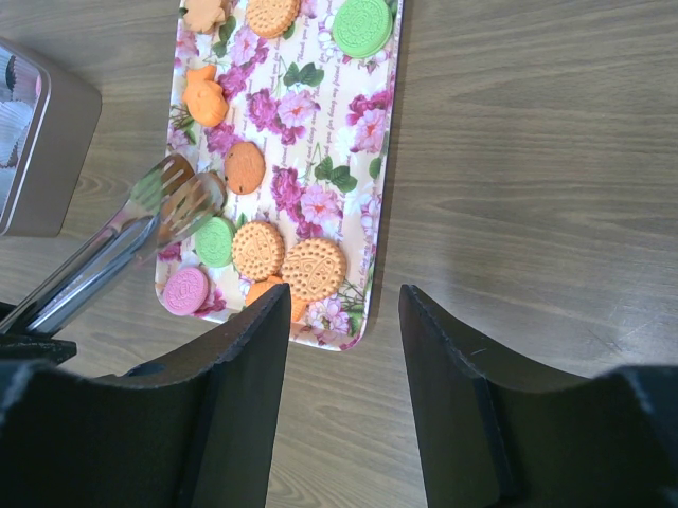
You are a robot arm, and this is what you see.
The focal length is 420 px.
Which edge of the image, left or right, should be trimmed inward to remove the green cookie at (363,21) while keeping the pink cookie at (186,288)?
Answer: right
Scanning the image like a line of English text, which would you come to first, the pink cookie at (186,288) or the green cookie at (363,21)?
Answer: the pink cookie
